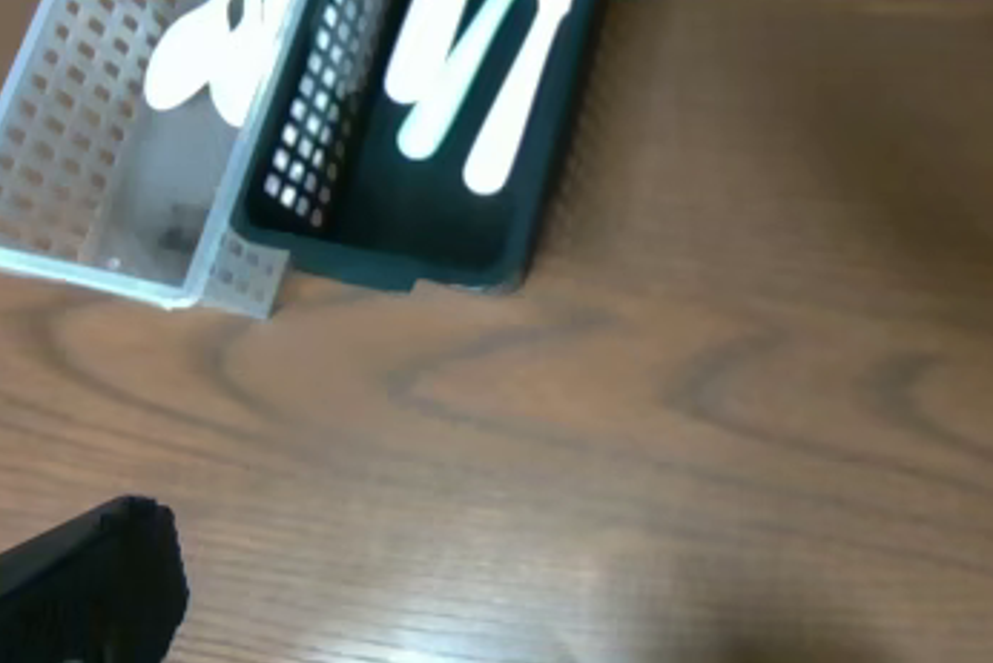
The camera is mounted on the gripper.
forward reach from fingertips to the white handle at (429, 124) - 15.5 inches
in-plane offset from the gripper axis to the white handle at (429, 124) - 3.8 inches left and 3.0 inches down
